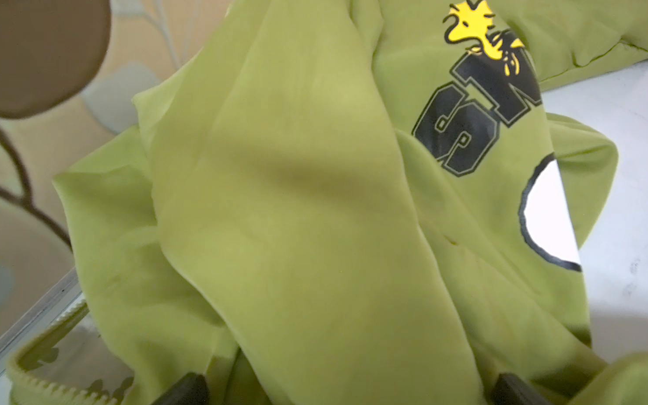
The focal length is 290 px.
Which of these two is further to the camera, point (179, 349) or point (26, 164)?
point (26, 164)

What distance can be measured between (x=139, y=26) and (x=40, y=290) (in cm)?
19.9

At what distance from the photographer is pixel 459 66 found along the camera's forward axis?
0.468 ft

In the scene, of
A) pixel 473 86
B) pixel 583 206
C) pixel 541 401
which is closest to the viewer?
pixel 541 401

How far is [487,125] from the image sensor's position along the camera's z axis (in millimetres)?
134

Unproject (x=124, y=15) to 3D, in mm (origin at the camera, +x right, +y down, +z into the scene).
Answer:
(-143, -126, 237)

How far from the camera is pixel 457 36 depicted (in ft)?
0.483

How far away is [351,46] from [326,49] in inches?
0.43

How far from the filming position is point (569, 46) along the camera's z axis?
0.711ft

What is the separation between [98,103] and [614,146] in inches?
14.06

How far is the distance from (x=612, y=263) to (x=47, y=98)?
1.214 feet

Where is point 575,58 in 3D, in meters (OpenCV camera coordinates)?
(0.202, -0.108, 0.224)

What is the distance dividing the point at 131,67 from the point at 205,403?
0.250m

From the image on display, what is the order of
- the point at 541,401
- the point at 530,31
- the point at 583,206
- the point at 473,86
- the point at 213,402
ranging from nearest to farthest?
the point at 541,401
the point at 213,402
the point at 473,86
the point at 583,206
the point at 530,31

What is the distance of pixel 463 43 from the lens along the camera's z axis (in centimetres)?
14.5

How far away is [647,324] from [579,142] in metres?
0.104

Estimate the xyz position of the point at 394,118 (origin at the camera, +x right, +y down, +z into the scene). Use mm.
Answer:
(37, -40, 152)

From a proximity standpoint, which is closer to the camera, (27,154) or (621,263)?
(621,263)

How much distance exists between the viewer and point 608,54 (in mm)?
236

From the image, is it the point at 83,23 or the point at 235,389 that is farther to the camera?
the point at 83,23

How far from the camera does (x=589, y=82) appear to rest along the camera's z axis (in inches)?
10.50

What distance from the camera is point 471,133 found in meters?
0.137

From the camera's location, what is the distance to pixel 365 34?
14.9 centimetres
